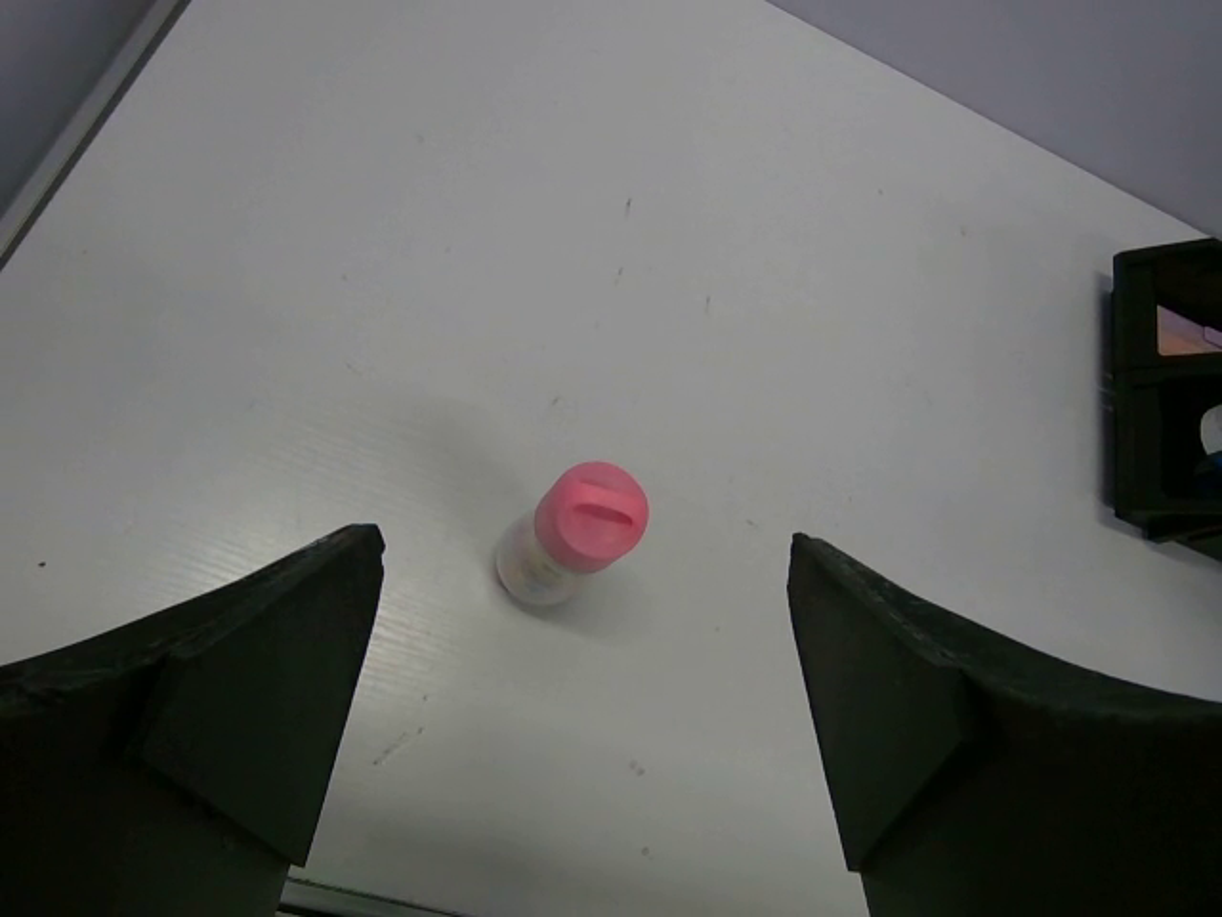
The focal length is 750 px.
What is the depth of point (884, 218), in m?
0.585
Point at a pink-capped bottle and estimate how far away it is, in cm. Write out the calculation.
Position in the image: (592, 516)
Endpoints: (539, 503), (602, 566)
Size in the image = √((602 − 539)² + (566 − 503)²) = 89 px
Real size ≈ 3.6 cm
Depth = focal length × real size / size in the image = 750 × 3.6 / 89 = 30.3 cm
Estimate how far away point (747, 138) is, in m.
0.565
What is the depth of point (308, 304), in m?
0.417
